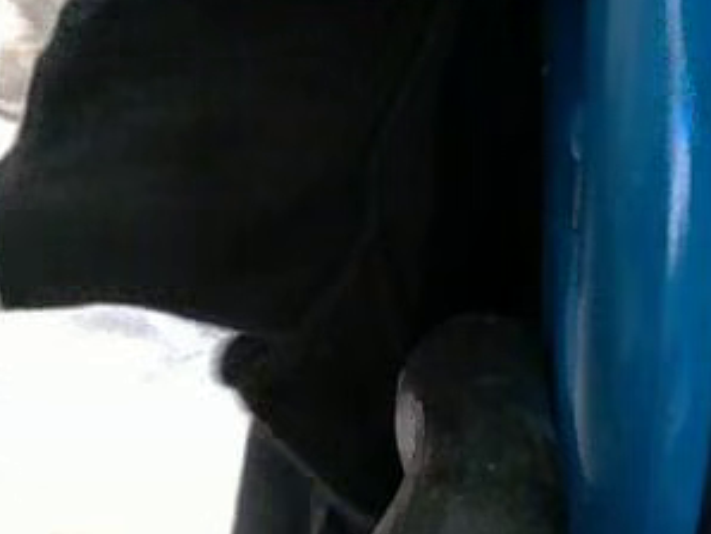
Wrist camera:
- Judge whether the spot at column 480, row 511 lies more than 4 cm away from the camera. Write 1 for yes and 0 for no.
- 1
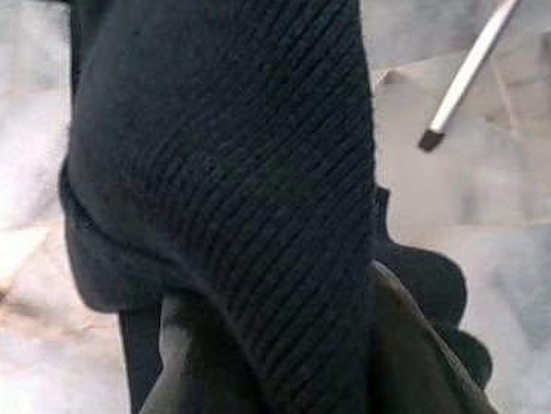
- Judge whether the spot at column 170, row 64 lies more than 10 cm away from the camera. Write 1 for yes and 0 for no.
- 0
